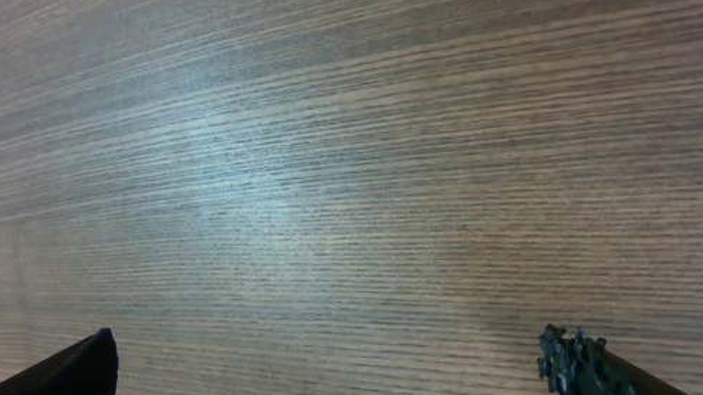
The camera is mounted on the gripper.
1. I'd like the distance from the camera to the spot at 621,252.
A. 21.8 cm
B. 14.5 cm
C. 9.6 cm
B.
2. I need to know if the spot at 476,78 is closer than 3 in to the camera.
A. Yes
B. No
B.
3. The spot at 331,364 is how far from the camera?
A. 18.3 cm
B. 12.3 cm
A.
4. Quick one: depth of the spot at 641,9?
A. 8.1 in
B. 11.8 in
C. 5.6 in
C.
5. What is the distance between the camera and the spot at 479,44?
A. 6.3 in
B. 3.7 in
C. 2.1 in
A.
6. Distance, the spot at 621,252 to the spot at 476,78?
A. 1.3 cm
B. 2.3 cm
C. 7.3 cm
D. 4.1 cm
C.
